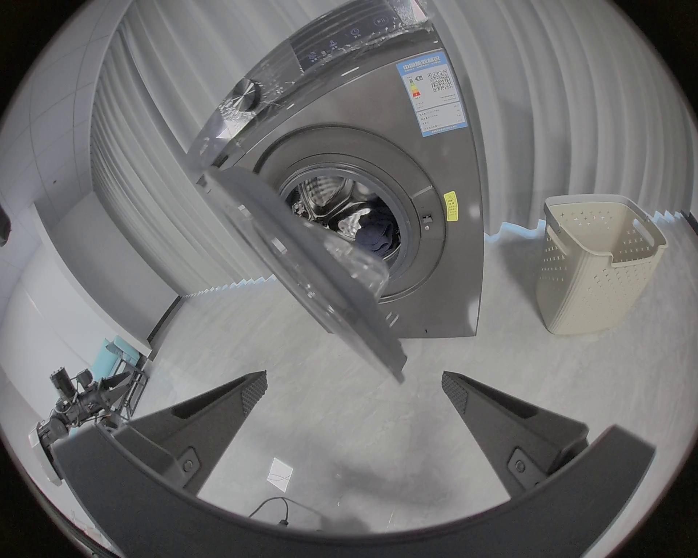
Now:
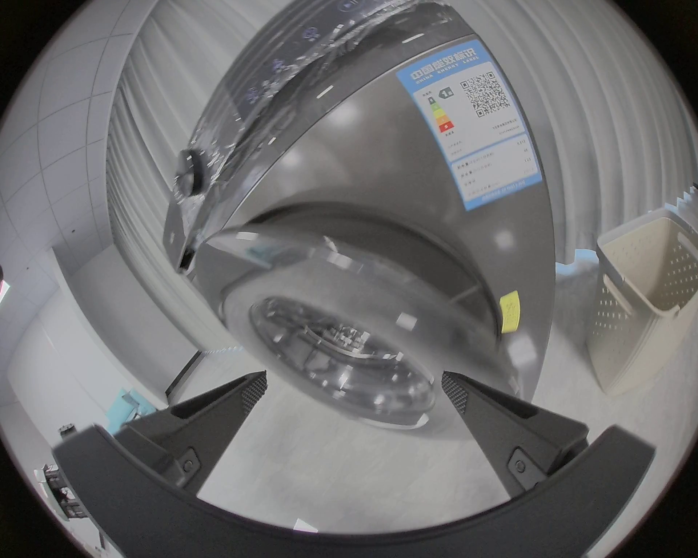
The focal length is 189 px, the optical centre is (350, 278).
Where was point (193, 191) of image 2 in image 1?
[249, 108]
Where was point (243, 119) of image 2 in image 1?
[303, 69]
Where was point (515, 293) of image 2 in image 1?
[453, 192]
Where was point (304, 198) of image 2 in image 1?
[333, 121]
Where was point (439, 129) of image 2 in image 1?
[412, 95]
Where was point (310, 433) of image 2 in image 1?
[293, 351]
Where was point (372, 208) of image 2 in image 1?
[372, 131]
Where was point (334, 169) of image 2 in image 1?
[354, 107]
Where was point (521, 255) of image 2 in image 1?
[454, 166]
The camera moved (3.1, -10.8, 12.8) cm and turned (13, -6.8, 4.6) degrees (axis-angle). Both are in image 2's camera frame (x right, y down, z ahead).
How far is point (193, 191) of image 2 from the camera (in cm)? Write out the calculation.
Match in image 1: (249, 108)
Lens distortion: too large to triangulate
Estimated depth ≈ 17.6 cm
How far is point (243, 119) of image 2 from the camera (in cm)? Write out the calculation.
Match in image 1: (303, 69)
Lens distortion: too large to triangulate
Estimated depth ≈ 12.5 cm
